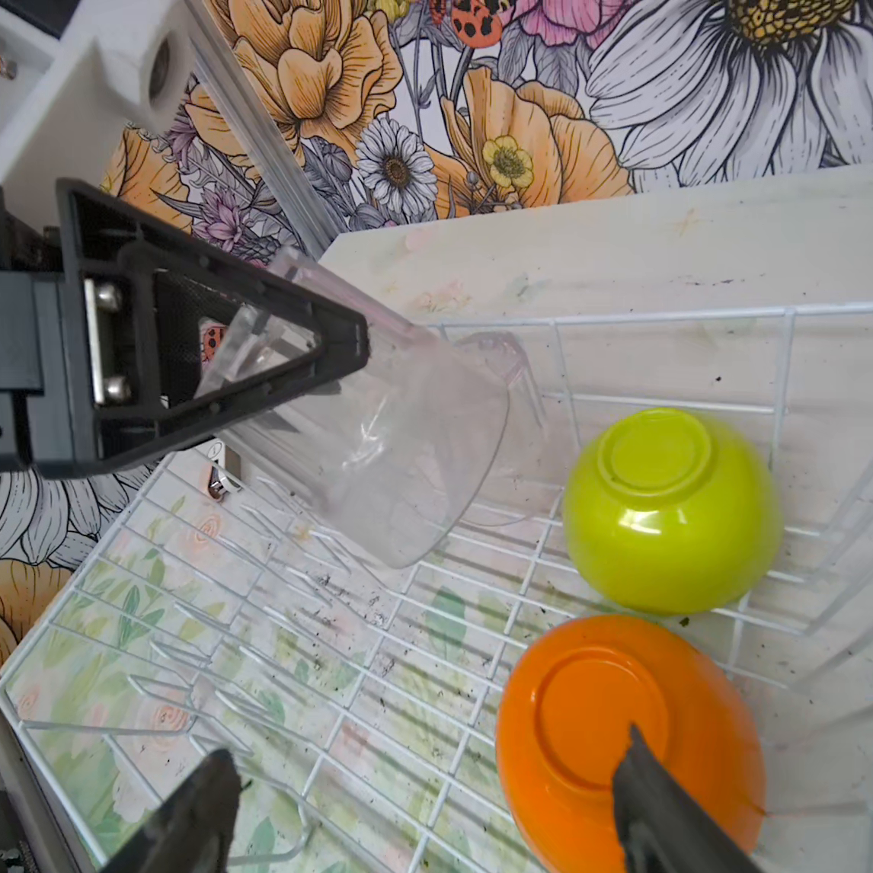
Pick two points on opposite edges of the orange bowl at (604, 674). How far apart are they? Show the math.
True size ≈ 10.6 cm
Edge pixels: (511, 810), (739, 696)
Size in the image = sqrt((739 - 511)^2 + (810 - 696)^2) = 255 px
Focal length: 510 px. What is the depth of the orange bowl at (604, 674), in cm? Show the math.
Depth = focal length * true size / size in the image = 510 * 10.6 / 255 = 21.2 cm
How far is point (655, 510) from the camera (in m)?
0.24
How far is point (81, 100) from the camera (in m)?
0.15
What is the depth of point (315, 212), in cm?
80.3
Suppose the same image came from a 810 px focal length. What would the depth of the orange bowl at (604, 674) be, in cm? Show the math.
Depth = focal length * true size / size in the image = 810 * 10.6 / 255 = 33.7 cm
